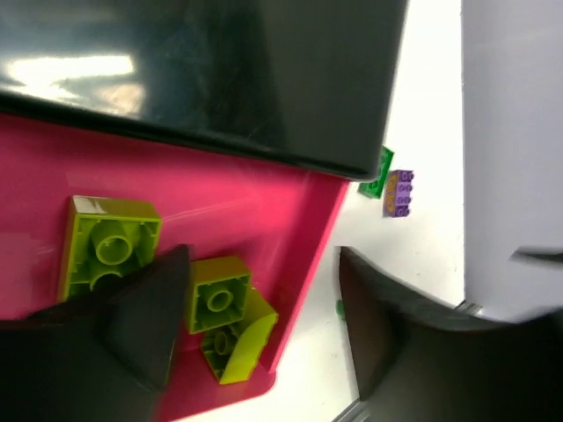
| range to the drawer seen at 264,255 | 20.5 cm |
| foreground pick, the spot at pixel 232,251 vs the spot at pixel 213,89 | the spot at pixel 213,89 |
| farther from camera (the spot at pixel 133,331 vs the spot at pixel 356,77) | the spot at pixel 356,77 |
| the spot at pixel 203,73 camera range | 10.3 cm |
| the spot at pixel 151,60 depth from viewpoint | 9.3 cm |
